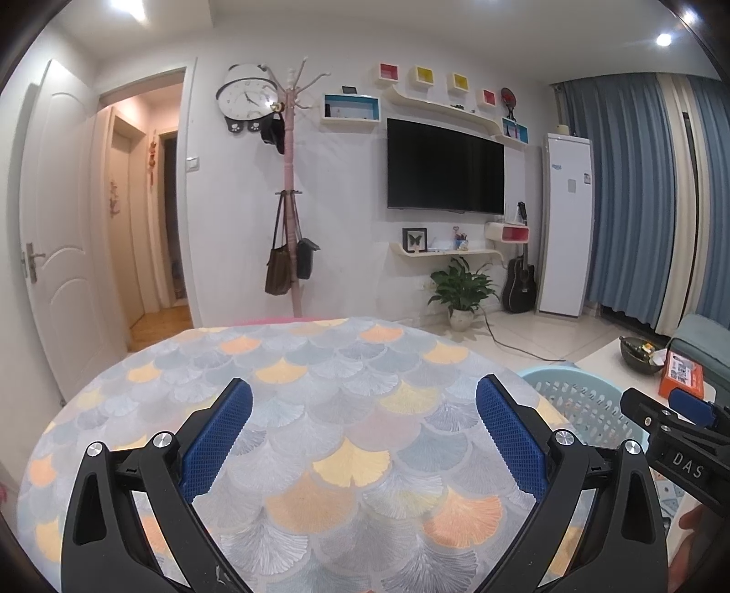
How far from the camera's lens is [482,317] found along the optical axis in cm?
229.8

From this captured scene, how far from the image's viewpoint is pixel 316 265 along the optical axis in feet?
5.830

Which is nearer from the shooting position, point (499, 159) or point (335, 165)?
point (335, 165)

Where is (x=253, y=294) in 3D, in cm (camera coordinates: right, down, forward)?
(-71.4, -4.8, 169.9)

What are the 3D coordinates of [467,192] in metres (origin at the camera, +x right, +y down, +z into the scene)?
(0.774, -0.830, 1.914)

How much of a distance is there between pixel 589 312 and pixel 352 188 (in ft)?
8.445

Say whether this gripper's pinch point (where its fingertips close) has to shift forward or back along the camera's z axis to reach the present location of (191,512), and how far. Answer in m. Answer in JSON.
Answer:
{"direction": "back", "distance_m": 0.094}

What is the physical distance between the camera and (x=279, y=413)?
23.9cm

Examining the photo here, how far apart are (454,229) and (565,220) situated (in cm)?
111.3

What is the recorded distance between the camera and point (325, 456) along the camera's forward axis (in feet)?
0.635

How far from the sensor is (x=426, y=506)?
0.481ft

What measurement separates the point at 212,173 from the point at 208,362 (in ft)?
5.092

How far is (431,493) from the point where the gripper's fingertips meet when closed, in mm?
111

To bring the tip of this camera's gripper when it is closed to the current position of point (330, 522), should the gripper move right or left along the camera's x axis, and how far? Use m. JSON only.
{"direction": "left", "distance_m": 0.022}

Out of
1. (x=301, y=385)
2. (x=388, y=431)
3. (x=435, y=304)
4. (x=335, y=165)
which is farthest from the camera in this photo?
(x=435, y=304)

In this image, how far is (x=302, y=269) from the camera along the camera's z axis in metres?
1.500

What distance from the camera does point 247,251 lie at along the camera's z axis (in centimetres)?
160.9

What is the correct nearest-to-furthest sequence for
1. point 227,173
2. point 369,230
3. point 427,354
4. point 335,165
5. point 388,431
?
1. point 388,431
2. point 427,354
3. point 227,173
4. point 335,165
5. point 369,230

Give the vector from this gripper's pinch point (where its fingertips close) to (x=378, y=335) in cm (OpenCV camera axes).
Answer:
(1.8, 1.0, 25.1)

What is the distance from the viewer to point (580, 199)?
1814mm

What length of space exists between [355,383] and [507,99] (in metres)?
2.771

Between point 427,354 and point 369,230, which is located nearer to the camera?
point 427,354

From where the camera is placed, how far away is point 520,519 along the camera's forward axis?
0.122m

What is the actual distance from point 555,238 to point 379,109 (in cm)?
182.9

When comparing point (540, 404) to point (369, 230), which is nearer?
point (540, 404)

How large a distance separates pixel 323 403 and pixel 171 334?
2.457 meters

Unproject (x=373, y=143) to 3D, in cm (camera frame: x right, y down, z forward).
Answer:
(5.8, -104.7, 164.7)
